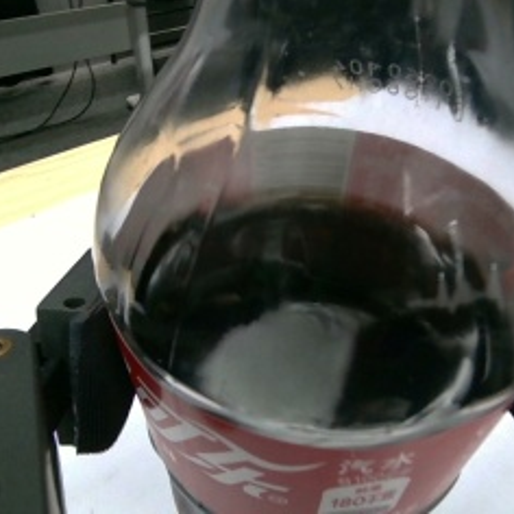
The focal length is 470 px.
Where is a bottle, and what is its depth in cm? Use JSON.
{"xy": [336, 242], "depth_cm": 6.3}
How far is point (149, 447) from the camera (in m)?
0.198
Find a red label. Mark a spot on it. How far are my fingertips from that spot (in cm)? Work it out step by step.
Where the fingertips would meet: pixel (312, 261), depth ~ 11.2 cm
Red label: pixel (249, 473), depth ~ 6.9 cm
Forward = object depth - fingertip depth = 6.9 - 11.2 = -4.3 cm
Right of the fingertips ~ -1.3 cm
Down from the fingertips ~ 3.0 cm
Straight-line distance = sqrt(forward**2 + right**2 + down**2) = sqrt((-4.3)**2 + (-1.3)**2 + 3.0**2) = 5.4 cm
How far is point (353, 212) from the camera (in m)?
0.063
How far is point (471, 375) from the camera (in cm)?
6.4
